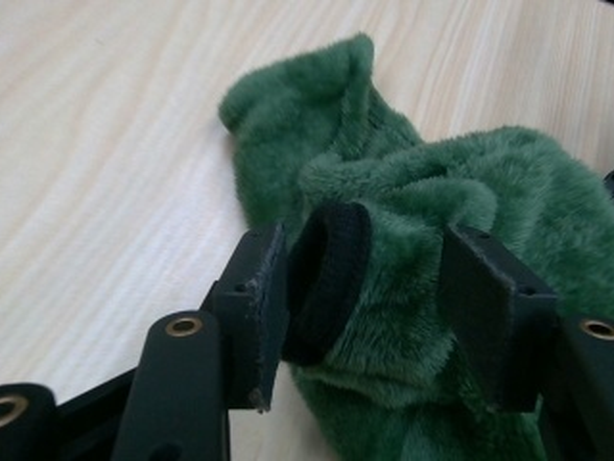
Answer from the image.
From where this photo was taken, how far away is the spot at pixel x=459, y=423?
Around 11.9cm.

Is the camera more than 8cm away from the spot at pixel x=463, y=373?
Yep

Determine the additional camera distance of the spot at pixel x=146, y=198 over the spot at pixel x=388, y=440.
The spot at pixel x=146, y=198 sits 6.5cm further back.

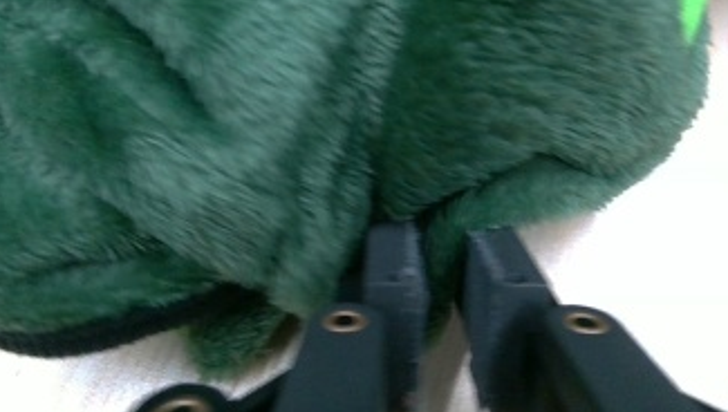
From where this photo was taken, how far away is the spot at pixel x=34, y=142?
Around 8.1cm.

Is the camera more than 20cm away from the spot at pixel x=222, y=348?
Nope

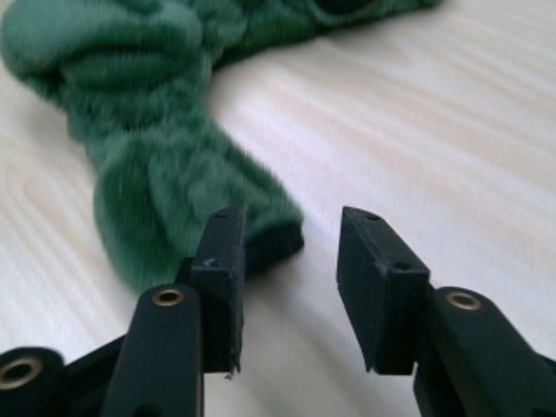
From where this photo was taken, how far away is the spot at pixel x=291, y=353?
Around 13.0cm.

Is the camera more than 11cm away from the spot at pixel x=397, y=254?
Nope

